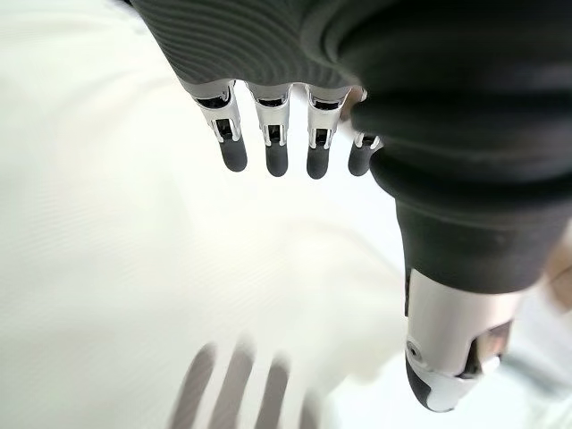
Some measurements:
The spot at (x=529, y=127) lies at roughly 4.7 centimetres from the camera.
The spot at (x=446, y=298) lies at roughly 7.9 centimetres from the camera.
The spot at (x=545, y=244) lies at roughly 6.1 centimetres from the camera.
The spot at (x=239, y=166) lies at roughly 17.1 centimetres from the camera.
The spot at (x=410, y=100) lies at roughly 5.6 centimetres from the camera.
The spot at (x=263, y=56) lies at roughly 7.6 centimetres from the camera.
The spot at (x=432, y=405) appears at a camera distance of 10.9 centimetres.
